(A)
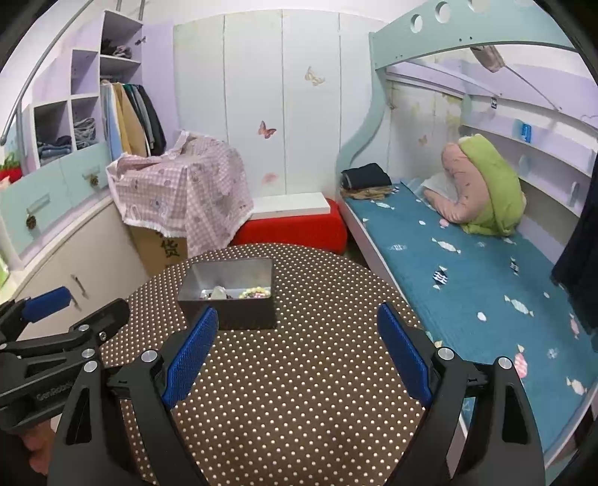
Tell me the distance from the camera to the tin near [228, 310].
The depth is 311 mm.
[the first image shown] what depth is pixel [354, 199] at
It's about 1496 mm away.
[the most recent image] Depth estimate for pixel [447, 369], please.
About 61 mm.
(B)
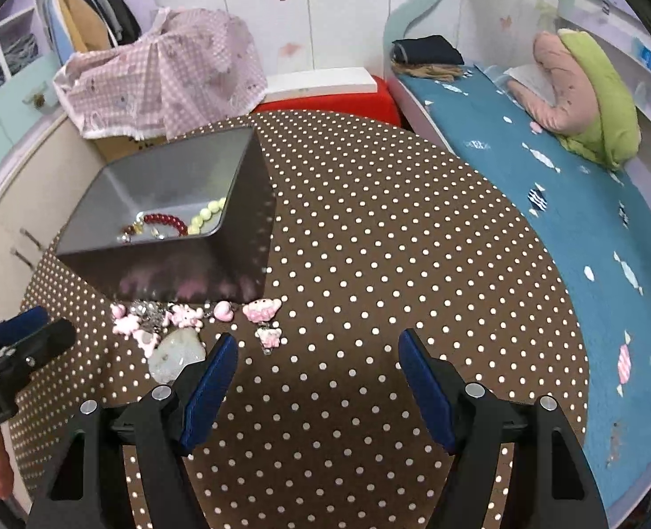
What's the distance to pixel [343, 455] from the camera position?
116 mm from the camera.
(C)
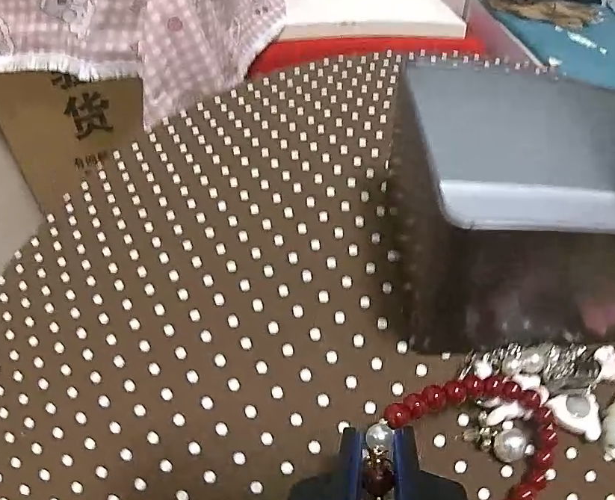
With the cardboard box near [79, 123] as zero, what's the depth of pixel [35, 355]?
-678 mm.
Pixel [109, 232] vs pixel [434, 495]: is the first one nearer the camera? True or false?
false
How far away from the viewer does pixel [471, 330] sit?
Close to 149 mm.
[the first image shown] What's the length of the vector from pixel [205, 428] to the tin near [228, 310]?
Estimated: 171 mm.
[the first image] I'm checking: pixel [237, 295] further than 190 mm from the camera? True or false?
true
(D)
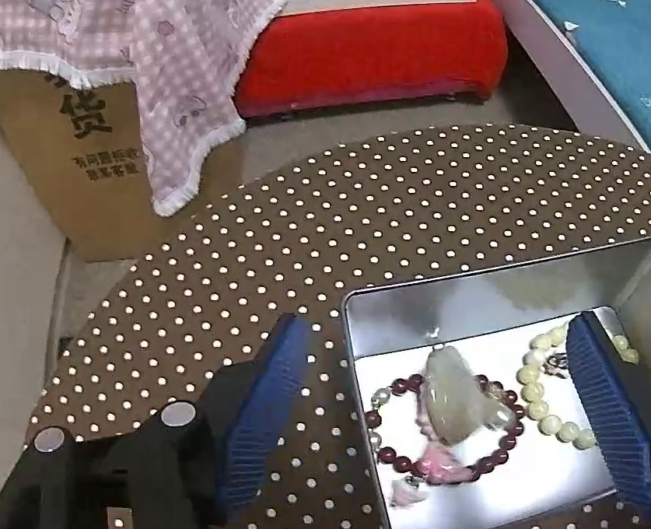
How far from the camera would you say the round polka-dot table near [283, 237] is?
Estimated at 278 mm.
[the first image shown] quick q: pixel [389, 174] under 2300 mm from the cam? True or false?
true
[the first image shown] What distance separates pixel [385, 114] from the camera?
1415 mm or so.
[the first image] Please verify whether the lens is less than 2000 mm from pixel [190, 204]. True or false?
true
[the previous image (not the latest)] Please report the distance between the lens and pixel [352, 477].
Looks like 91 mm.
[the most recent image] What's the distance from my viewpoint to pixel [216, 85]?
It's about 750 mm away.
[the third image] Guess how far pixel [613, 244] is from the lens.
It's roughly 114 mm from the lens.
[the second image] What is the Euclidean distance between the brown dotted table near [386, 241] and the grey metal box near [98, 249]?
Around 182 mm.
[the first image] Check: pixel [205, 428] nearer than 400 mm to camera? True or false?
true
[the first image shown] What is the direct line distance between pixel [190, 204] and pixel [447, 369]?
Estimated: 998 mm.
